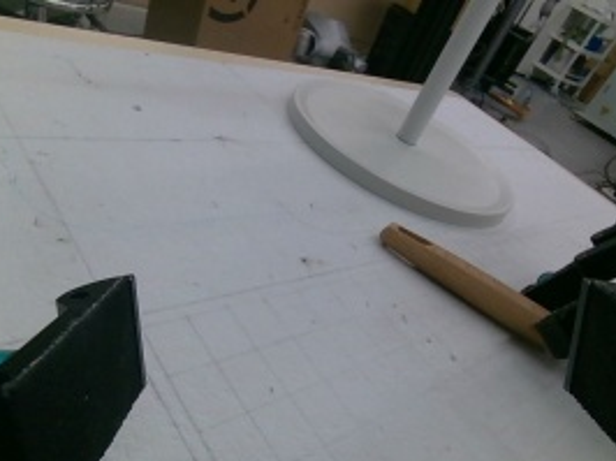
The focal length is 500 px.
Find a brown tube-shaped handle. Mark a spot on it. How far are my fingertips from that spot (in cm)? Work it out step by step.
Where the fingertips would meet: pixel (348, 311), depth ~ 11.4 cm
Brown tube-shaped handle: pixel (480, 290), depth ~ 28.7 cm
Forward = object depth - fingertip depth = 28.7 - 11.4 = 17.3 cm
Right of the fingertips ~ 9.0 cm
Down from the fingertips ~ 0.0 cm
Straight-line distance = sqrt(forward**2 + right**2 + down**2) = sqrt(17.3**2 + 9.0**2 + 0.0**2) = 19.5 cm
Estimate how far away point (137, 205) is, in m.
0.247
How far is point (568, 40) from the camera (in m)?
3.949
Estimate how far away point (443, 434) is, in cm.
21.1
